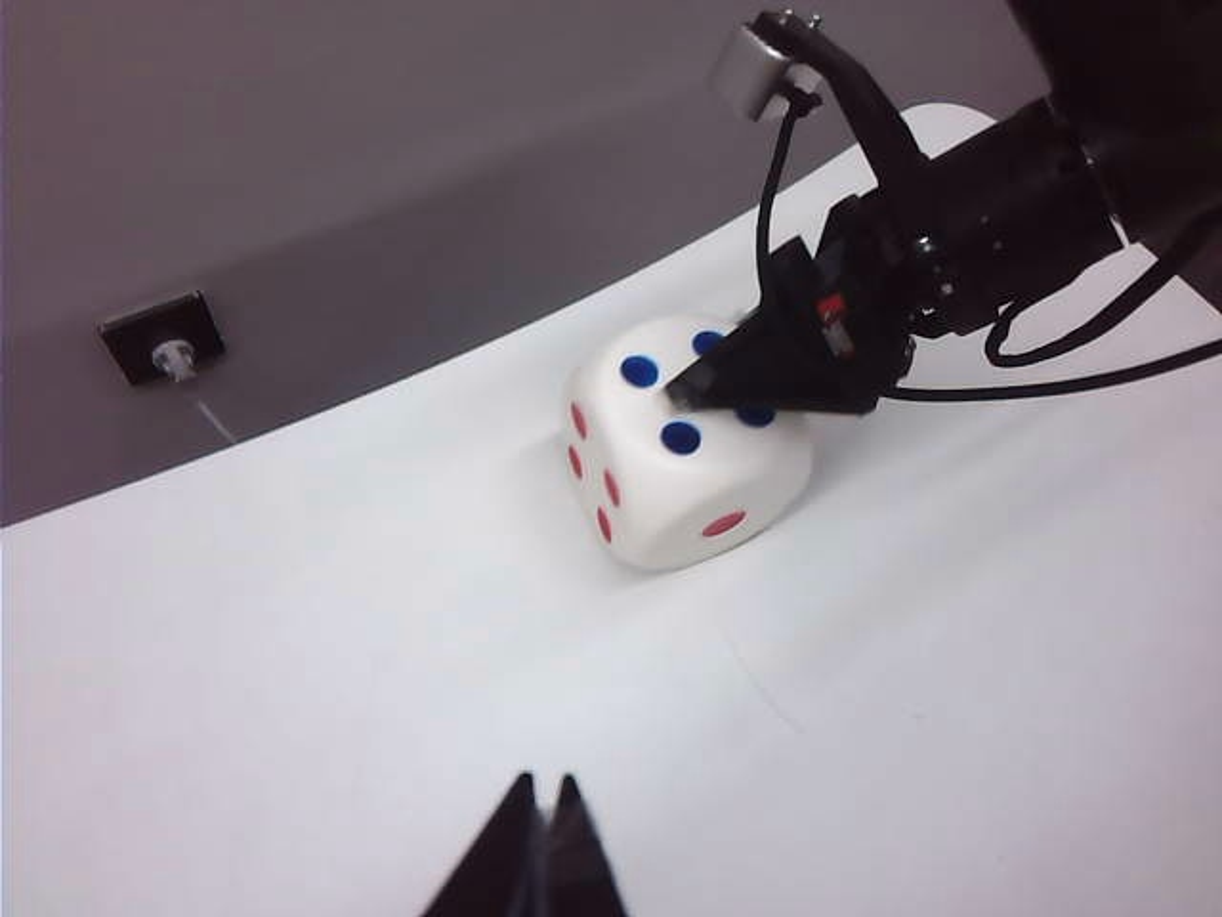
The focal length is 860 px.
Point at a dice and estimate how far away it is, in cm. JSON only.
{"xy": [678, 467], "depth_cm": 33.7}
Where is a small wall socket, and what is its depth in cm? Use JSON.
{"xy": [157, 337], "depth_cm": 77.5}
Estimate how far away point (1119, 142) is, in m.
0.247
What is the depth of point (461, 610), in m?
0.372
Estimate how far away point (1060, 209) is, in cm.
26.1
